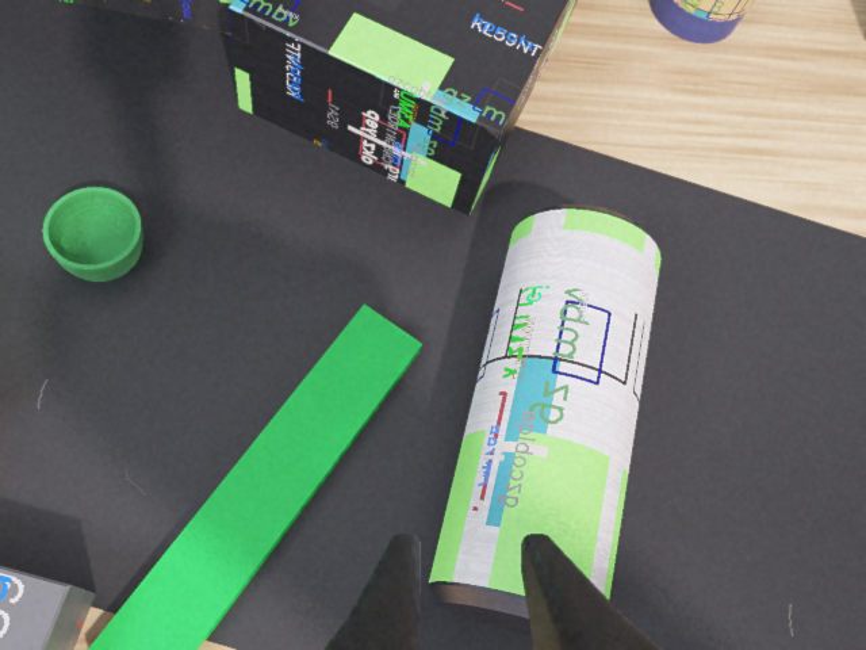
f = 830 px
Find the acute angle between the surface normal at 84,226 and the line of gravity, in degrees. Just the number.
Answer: 0
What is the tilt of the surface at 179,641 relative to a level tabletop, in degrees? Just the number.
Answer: 0
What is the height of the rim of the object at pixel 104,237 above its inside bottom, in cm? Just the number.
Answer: 1.1
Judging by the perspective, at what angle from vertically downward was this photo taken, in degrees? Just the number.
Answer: 24
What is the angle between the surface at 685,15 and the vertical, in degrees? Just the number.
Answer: 1
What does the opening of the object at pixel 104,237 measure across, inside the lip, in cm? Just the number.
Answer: 2.9
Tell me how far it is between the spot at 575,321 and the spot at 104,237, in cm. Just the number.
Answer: 16.9
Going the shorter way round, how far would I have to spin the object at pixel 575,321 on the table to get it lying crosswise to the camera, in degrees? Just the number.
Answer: 76
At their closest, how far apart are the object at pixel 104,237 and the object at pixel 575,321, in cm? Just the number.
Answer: 12.5
